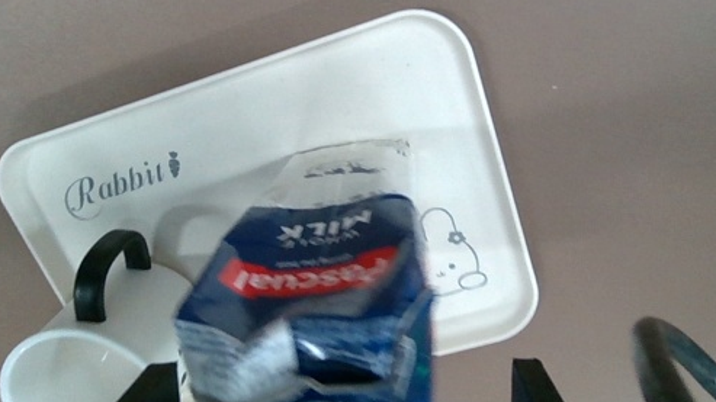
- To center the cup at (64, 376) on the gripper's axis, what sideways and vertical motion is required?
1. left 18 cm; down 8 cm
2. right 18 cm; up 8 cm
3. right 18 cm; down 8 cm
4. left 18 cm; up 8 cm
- 1. left 18 cm; down 8 cm
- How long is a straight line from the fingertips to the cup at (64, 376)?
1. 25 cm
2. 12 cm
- 1. 25 cm
